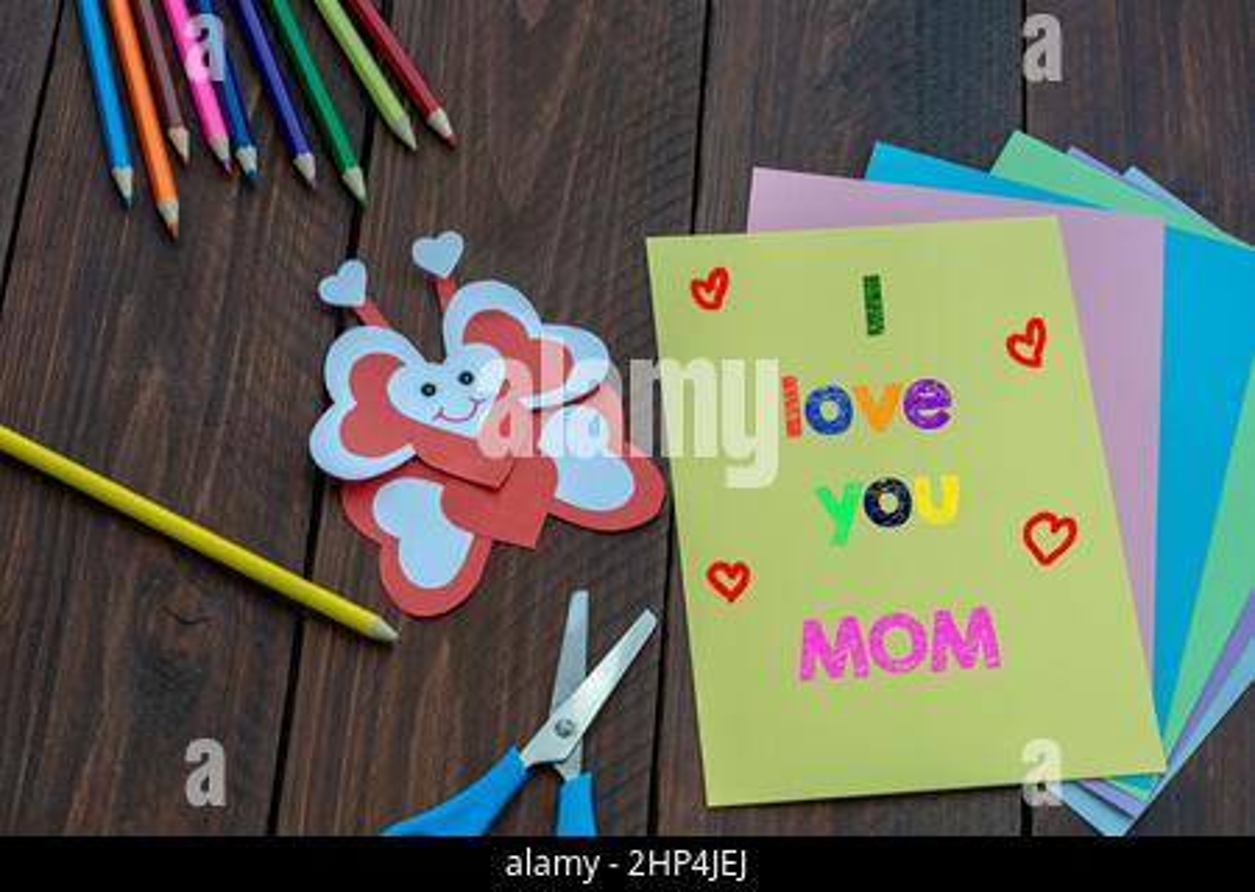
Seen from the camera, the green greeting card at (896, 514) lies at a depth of 36.3 in.
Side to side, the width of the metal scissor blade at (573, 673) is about 0.4 in.
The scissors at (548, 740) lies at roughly 35.0 in from the camera.
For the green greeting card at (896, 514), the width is 6.1 in.
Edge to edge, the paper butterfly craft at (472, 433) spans 5.4 in.
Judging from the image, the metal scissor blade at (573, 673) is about 2.6 in long.
